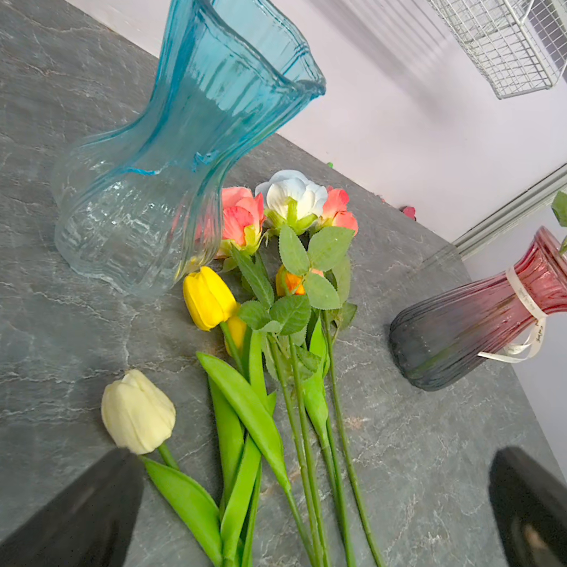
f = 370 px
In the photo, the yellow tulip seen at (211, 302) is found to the left of the gripper.
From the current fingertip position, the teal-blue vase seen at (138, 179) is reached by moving 9.9 centimetres to the left, 2.9 centimetres up and 14.9 centimetres forward.
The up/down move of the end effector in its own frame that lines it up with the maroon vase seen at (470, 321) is 16.5 centimetres down.
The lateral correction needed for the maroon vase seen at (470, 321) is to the right.
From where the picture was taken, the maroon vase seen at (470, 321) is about 42.7 centimetres away.
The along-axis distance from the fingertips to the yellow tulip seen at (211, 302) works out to 17.0 centimetres.
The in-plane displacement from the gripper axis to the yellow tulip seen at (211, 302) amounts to 7.2 centimetres to the left and 6.4 centimetres down.
